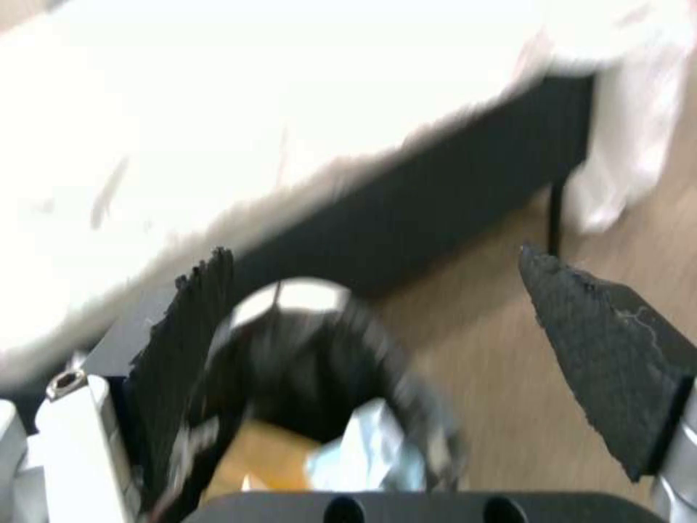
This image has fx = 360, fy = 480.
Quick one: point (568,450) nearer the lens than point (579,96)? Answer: no
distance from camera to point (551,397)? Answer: 59.7 cm
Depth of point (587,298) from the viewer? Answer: 8.6 cm
